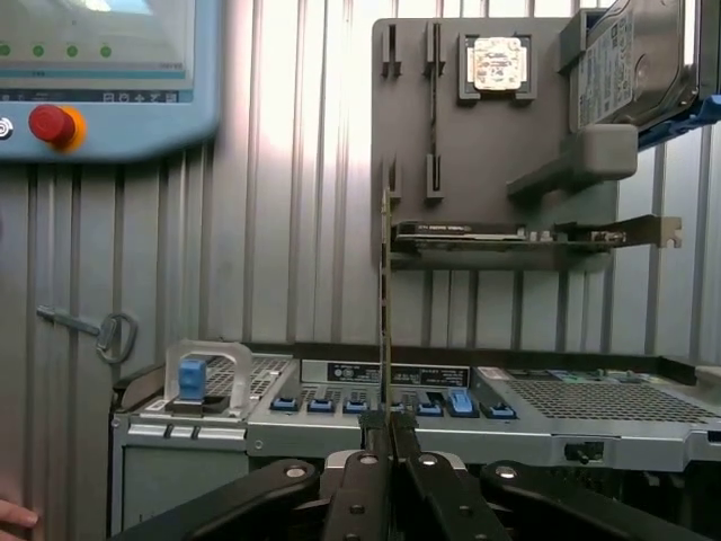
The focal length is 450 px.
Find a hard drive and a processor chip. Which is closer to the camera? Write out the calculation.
Hard drive: pixel (634, 76), depth ≈ 28.0 cm
Processor chip: pixel (499, 56), depth ≈ 36.5 cm
Depths: 28.0 < 36.5
Closer to the camera: hard drive
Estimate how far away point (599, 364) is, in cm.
37.4
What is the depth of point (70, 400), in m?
0.399
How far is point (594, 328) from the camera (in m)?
0.388
